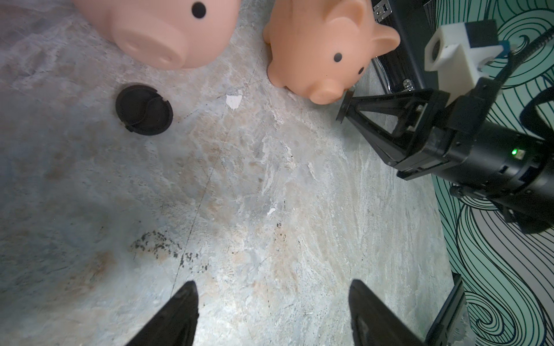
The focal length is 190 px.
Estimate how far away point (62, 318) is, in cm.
11.2
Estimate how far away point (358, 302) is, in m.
0.085
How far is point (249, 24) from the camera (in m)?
0.225
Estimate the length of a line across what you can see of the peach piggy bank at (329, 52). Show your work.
True size ≈ 11.3 cm
Edge pixels: (271, 52), (388, 52)
Size in the image = 388 − 271 = 117 px
